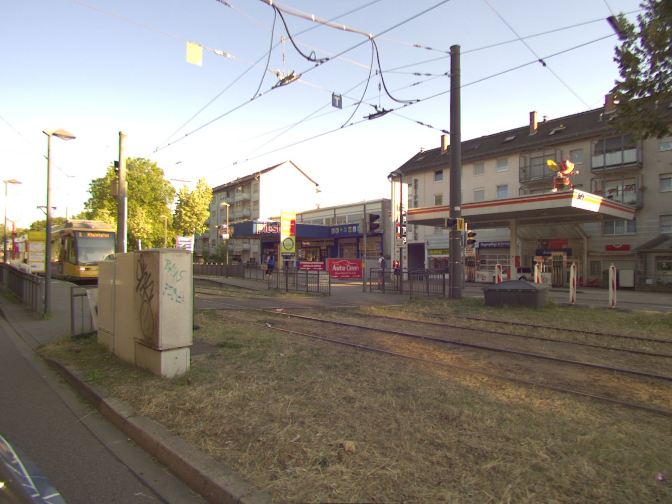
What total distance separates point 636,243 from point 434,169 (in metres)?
20.4

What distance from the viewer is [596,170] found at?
31.9 meters

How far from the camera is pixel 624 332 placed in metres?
8.26

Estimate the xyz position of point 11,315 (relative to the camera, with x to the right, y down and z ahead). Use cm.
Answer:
(-813, 155, 1080)

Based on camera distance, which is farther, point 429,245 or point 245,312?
point 429,245

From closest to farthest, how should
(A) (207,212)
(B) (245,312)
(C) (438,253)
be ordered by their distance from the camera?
1. (B) (245,312)
2. (A) (207,212)
3. (C) (438,253)

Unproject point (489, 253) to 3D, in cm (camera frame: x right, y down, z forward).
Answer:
(1502, 15, 4044)

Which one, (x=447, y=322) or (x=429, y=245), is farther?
(x=429, y=245)

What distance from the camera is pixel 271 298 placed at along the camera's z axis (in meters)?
15.5

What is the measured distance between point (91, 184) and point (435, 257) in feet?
177

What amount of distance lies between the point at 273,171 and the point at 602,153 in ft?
165

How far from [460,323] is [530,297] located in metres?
2.76

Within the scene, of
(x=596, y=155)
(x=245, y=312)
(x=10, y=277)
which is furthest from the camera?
(x=596, y=155)

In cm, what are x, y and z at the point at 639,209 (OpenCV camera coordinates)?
(2272, -305, 3059)

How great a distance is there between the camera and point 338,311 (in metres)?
11.5

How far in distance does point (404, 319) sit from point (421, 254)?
43.9 metres

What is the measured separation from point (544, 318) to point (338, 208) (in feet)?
153

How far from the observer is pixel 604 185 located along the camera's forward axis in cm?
3269

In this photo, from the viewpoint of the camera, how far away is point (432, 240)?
45.3 m

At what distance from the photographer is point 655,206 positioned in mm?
29840

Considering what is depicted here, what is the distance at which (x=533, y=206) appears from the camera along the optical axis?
2314 centimetres

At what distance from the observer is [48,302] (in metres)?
10.6

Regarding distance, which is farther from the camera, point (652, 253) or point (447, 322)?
point (652, 253)
